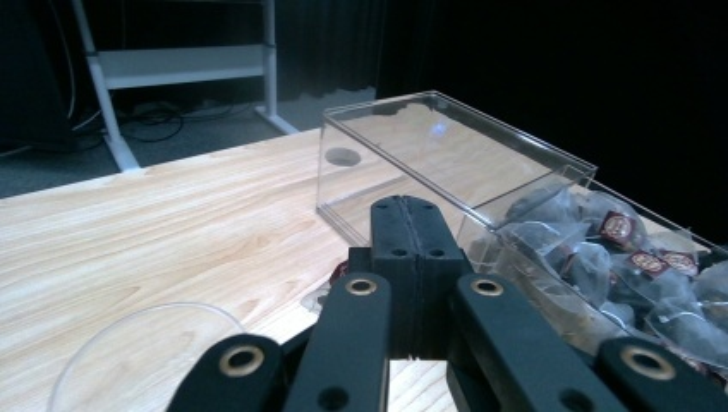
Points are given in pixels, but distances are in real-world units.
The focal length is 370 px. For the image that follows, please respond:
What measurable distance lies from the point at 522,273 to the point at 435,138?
0.783 ft

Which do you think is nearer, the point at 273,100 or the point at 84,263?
the point at 84,263

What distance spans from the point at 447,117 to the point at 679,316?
0.275 meters

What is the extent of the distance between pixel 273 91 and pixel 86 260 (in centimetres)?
170.7

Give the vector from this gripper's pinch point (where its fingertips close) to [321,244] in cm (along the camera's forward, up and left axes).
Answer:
(24.0, -2.9, 5.0)

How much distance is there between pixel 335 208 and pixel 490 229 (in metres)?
0.169

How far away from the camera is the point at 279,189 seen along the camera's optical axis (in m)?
0.416

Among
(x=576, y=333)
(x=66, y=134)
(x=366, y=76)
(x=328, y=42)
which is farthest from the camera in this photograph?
(x=366, y=76)

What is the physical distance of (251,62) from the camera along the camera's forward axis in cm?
176.1

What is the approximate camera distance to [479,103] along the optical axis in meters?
1.195

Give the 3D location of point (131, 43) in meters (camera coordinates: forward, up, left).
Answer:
(1.615, 0.711, 1.018)

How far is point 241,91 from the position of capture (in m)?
2.082

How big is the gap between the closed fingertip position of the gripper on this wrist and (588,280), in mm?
178

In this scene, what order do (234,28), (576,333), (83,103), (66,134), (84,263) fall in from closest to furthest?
1. (576,333)
2. (84,263)
3. (66,134)
4. (83,103)
5. (234,28)

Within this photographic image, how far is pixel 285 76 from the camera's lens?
6.987 ft

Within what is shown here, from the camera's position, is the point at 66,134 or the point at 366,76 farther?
the point at 366,76

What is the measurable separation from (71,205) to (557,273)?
416 mm

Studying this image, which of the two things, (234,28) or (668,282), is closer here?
(668,282)

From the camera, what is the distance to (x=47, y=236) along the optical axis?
12.48 inches

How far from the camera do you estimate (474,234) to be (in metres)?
0.239

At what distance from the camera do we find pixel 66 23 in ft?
4.515

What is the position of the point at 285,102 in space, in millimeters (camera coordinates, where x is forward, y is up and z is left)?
(2240, 627, 471)

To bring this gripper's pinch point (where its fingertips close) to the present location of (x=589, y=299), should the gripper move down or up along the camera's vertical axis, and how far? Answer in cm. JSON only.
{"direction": "down", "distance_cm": 4.8}

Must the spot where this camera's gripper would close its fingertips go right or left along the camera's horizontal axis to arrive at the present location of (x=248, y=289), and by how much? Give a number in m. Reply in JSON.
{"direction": "left", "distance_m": 0.103}

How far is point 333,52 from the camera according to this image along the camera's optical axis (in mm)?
2233

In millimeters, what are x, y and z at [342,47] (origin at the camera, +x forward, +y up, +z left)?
(2252, 965, 132)

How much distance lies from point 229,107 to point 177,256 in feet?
6.285
